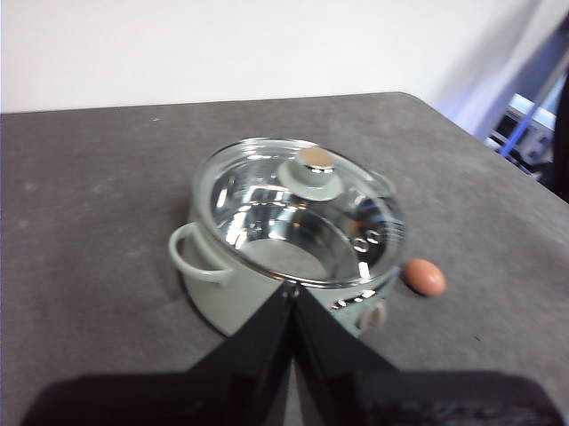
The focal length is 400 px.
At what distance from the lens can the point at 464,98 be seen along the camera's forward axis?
1.390 metres

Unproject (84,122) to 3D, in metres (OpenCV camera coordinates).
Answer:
(-0.353, -0.155, 0.692)

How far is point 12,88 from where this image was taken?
64.7 cm

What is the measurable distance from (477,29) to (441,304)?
3.131 ft

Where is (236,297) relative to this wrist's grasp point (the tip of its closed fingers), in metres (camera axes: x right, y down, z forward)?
(-0.052, 0.053, 0.248)

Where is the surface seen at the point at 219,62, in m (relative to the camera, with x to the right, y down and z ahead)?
(-0.143, -0.302, 0.807)

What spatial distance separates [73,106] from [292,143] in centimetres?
44.6

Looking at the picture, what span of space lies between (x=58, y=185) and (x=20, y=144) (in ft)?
0.382

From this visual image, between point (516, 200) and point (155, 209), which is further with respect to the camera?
point (516, 200)

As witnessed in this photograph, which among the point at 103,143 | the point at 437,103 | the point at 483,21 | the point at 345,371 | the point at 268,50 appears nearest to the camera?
the point at 345,371

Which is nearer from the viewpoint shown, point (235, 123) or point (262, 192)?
point (262, 192)

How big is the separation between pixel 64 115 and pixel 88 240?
30.6 centimetres

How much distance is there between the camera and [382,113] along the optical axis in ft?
3.339

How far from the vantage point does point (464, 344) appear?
20.47 inches

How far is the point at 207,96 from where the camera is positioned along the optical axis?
33.33 inches

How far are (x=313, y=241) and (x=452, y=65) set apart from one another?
3.113 ft

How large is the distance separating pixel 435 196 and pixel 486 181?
0.577ft

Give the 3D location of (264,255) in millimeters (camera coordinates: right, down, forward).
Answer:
(-35, 55, 531)

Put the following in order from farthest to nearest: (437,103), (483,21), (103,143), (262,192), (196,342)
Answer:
(437,103), (483,21), (103,143), (262,192), (196,342)

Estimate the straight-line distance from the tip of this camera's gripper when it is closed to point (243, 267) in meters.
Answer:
0.230

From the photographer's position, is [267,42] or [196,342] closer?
[196,342]

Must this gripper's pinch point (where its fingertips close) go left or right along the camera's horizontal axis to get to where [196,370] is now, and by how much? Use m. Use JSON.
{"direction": "left", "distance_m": 0.018}

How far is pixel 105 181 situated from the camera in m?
0.596

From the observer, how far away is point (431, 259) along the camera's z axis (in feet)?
2.072

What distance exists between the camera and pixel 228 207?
1.523ft

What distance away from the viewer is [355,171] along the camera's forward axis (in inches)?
20.15

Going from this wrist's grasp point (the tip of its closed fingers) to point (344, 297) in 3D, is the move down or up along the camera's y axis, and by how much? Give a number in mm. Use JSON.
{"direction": "down", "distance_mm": 50}
